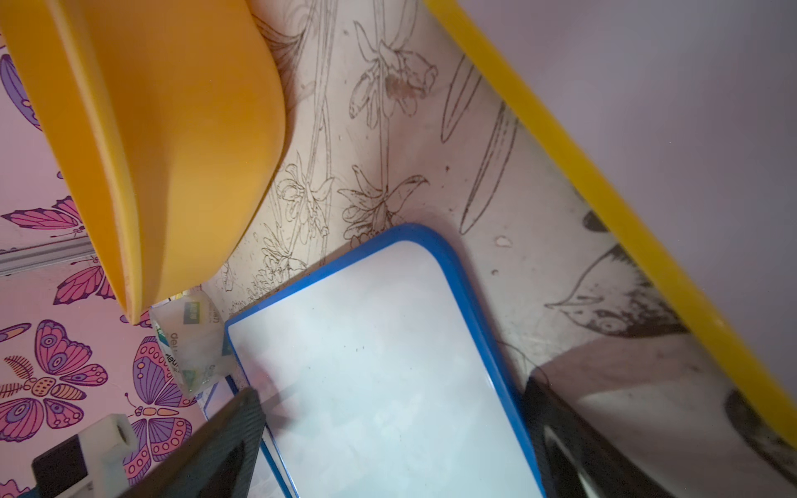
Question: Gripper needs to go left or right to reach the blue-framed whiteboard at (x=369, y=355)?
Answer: Left

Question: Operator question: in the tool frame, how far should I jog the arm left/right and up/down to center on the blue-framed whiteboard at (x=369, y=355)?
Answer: 1.3 centimetres left and 3.0 centimetres down

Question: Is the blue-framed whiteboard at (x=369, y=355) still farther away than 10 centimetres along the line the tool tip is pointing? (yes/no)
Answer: No

